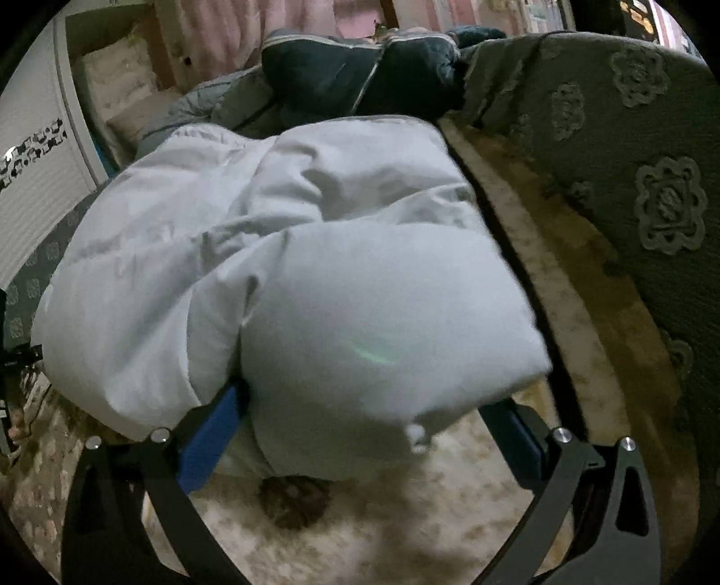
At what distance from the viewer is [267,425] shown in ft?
0.314

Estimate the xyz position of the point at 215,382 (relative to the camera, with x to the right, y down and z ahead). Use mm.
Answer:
(-57, 34, 95)

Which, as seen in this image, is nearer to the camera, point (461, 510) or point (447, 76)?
point (461, 510)

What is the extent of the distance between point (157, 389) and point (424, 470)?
0.132 meters

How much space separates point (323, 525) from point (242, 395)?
0.292 ft

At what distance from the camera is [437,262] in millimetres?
87

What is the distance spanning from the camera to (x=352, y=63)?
0.529 meters

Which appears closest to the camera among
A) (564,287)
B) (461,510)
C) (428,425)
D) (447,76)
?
(428,425)

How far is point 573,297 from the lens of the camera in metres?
0.152

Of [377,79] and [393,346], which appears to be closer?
[393,346]

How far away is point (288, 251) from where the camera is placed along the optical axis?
0.094 metres

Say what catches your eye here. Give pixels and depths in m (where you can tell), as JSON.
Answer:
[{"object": "dark garment", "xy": [360, 72], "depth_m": 0.533}, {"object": "white cabinet", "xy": [36, 180]}, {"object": "grey patterned blanket", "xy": [629, 180]}]

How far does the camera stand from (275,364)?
0.284ft

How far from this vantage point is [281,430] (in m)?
0.092

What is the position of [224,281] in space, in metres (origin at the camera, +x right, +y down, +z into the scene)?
(-0.051, -0.006, 0.095)

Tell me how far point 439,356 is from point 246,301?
0.222 ft

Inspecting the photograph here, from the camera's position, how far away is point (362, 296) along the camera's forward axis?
0.270ft

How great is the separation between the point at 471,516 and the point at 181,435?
0.128m
